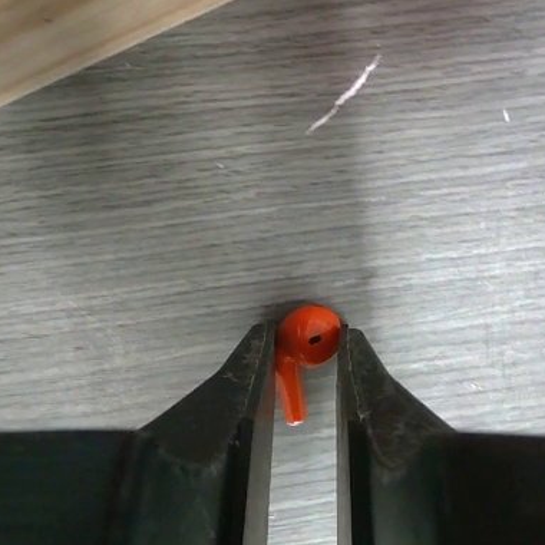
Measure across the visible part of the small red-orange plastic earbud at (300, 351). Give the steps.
Physical size: about 2.7 cm
Endpoints: (279, 397), (322, 307)
Size in pixels = sqrt((322 - 279)^2 + (397 - 307)^2) = 100 px
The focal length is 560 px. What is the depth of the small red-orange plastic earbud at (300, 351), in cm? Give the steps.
Depth = focal length * physical size / size in pixels = 560 * 2.7 / 100 = 15.1 cm
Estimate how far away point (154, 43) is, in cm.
13.5
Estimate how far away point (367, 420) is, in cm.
8.4
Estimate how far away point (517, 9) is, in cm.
13.8
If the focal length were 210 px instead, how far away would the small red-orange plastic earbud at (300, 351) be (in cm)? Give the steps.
Depth = focal length * physical size / size in pixels = 210 * 2.7 / 100 = 5.7 cm
